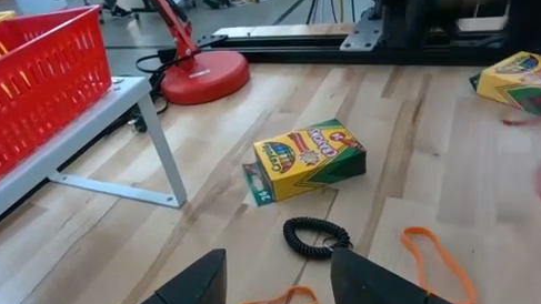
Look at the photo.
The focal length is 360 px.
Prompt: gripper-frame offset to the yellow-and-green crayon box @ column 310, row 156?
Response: 5.0 cm right / 2.7 cm down / 25.0 cm forward

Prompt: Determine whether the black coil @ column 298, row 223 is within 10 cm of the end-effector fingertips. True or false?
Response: False

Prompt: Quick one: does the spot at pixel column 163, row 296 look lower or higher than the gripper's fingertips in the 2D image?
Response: Lower

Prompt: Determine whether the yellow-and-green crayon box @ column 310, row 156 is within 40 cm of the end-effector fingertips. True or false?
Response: True

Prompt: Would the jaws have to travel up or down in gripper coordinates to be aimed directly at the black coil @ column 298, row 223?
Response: Down

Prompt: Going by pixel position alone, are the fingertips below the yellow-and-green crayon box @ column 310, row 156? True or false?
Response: True

